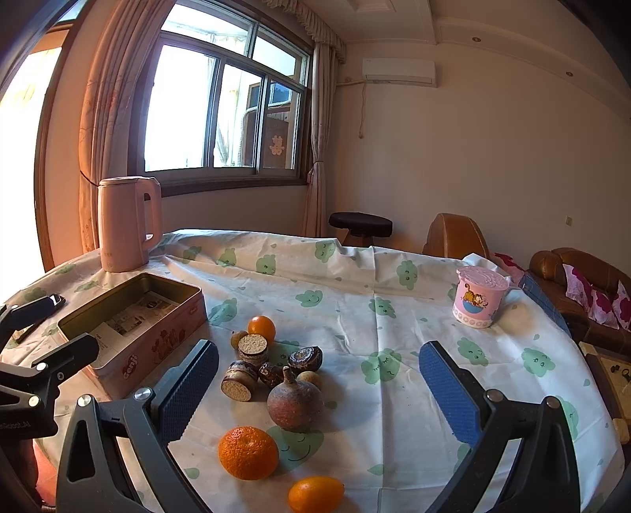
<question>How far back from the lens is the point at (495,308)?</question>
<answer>About 33 centimetres from the camera.</answer>
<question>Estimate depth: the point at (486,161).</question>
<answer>That's 177 centimetres.</answer>
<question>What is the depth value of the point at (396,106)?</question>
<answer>It's 200 centimetres away.</answer>
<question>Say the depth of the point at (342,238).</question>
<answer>I'd estimate 253 centimetres.</answer>
